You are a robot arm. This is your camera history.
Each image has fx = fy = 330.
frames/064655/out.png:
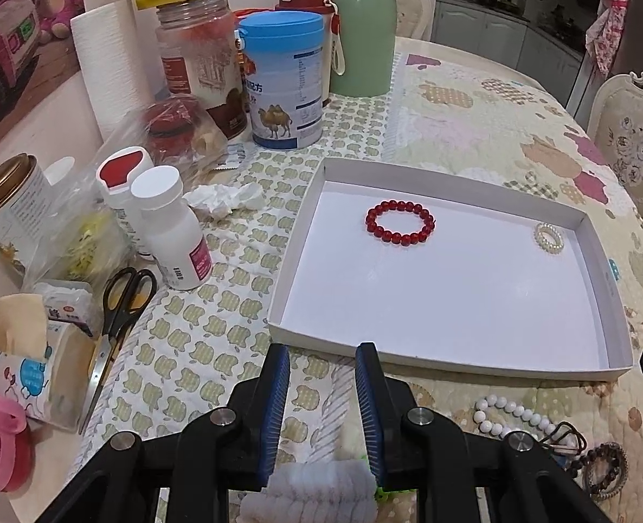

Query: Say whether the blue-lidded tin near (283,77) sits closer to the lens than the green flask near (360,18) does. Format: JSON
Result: {"answer": true}
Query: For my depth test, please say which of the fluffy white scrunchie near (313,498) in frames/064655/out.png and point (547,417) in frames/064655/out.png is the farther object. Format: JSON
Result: {"answer": "point (547,417) in frames/064655/out.png"}
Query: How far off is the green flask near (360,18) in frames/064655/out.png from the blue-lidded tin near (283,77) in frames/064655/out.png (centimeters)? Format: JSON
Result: {"answer_cm": 21.2}
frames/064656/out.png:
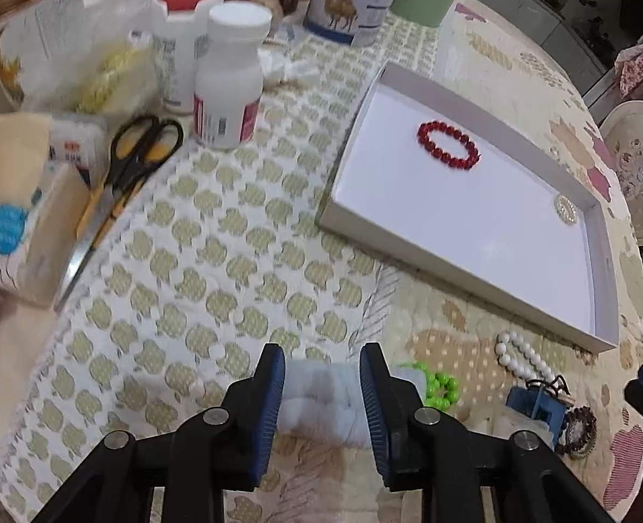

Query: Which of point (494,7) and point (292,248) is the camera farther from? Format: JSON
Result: {"answer": "point (494,7)"}
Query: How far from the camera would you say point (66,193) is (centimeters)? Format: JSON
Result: {"answer_cm": 16.5}
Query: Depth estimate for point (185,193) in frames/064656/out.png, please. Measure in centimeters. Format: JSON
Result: {"answer_cm": 21.2}
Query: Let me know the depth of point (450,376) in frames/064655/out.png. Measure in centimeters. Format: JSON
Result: {"answer_cm": 23.9}
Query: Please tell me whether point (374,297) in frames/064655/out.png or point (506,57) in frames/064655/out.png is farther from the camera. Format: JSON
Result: {"answer": "point (506,57) in frames/064655/out.png"}
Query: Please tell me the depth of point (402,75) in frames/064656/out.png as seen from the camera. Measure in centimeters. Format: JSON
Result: {"answer_cm": 30.8}
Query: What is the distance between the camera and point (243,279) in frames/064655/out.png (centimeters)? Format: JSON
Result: {"answer_cm": 29.5}
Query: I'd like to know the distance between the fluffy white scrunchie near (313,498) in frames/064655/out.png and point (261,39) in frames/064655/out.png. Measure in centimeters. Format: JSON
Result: {"answer_cm": 41.1}
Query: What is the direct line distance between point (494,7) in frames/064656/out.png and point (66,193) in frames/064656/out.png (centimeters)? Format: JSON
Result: {"answer_cm": 355.9}
